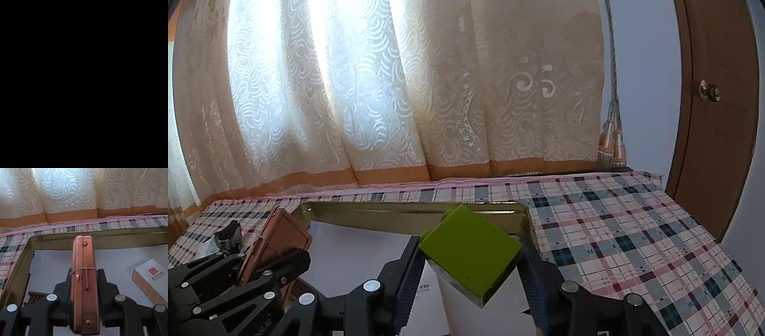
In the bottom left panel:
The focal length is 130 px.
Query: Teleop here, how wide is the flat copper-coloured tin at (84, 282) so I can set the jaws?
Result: 1.7 cm
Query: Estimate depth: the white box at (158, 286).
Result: 14.1 cm
